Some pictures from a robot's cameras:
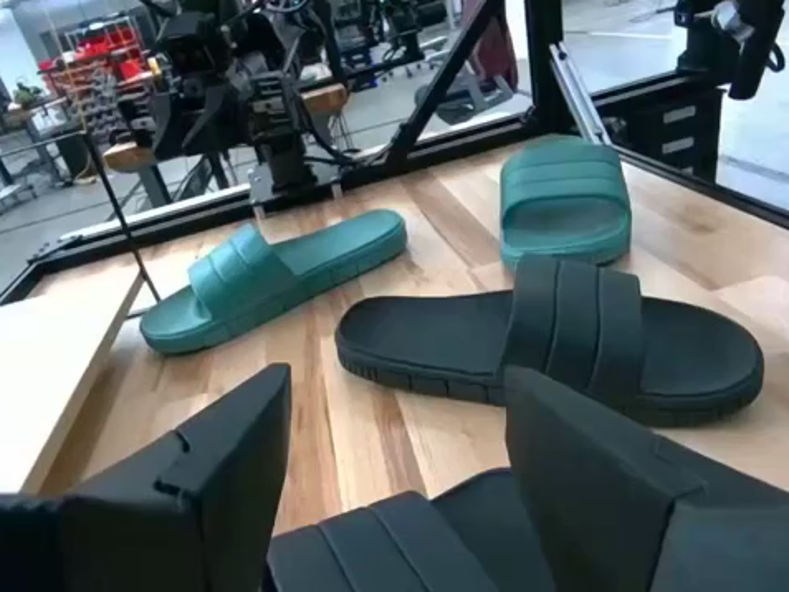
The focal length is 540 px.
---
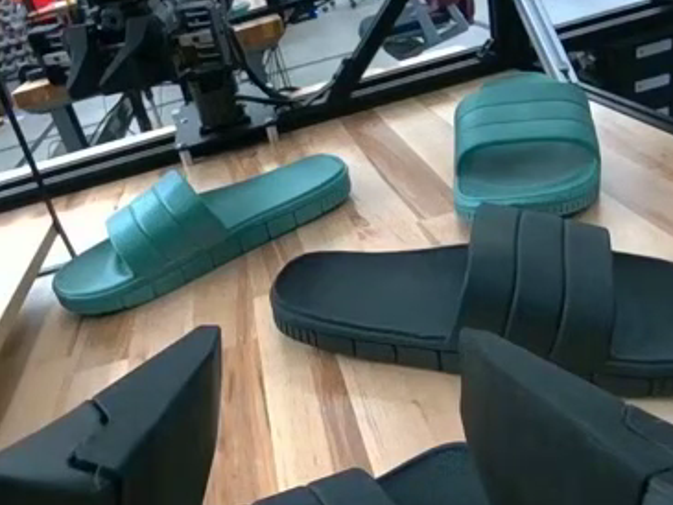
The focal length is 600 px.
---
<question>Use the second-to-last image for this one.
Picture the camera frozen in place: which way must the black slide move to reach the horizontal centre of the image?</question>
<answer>left</answer>
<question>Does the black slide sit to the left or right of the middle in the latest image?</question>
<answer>right</answer>
